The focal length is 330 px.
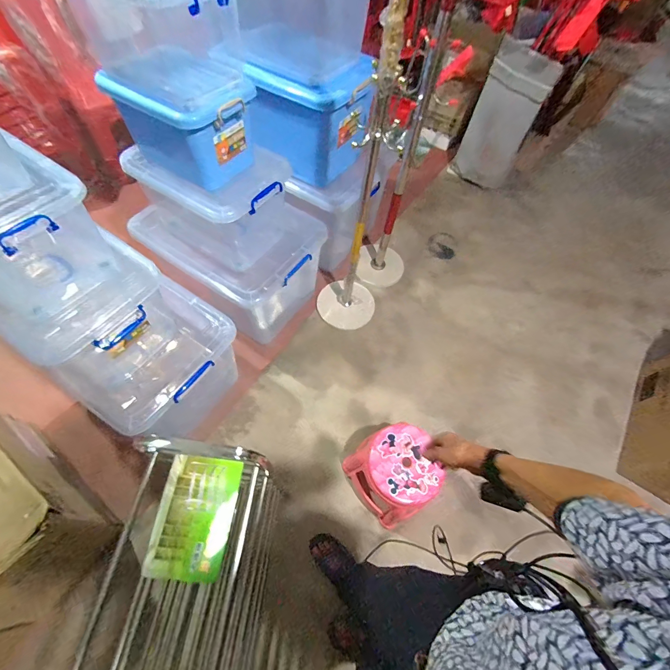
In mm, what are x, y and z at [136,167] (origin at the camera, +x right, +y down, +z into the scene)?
(-643, -542, 1081)

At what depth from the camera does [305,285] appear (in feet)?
5.170

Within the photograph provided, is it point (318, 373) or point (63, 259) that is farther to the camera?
point (318, 373)

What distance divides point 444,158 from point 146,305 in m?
2.291

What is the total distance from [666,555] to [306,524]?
1.253 meters

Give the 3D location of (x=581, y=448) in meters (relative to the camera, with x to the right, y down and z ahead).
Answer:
(1.201, 0.553, 1.627)

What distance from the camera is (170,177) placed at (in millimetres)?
1036

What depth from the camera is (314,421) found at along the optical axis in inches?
57.35

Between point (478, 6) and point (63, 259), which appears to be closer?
point (63, 259)

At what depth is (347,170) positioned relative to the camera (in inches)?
55.28

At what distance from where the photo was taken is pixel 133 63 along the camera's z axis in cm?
87.8

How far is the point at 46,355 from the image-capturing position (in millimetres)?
811

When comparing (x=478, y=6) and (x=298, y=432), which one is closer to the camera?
(x=298, y=432)

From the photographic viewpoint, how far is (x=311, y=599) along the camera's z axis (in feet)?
3.827

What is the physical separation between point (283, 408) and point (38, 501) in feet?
2.713

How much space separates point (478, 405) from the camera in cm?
171.3

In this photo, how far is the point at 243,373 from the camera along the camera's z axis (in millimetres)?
1492

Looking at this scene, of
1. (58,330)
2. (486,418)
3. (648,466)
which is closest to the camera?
(58,330)

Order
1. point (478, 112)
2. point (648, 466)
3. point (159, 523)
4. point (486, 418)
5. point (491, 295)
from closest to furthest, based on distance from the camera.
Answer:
point (159, 523) < point (648, 466) < point (486, 418) < point (491, 295) < point (478, 112)

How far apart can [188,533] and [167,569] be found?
58mm

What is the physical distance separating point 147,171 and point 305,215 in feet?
1.864

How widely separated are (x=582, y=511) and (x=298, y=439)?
1.202 m

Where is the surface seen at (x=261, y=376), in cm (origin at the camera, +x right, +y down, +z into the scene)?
(-33.3, 18.9, 150.9)
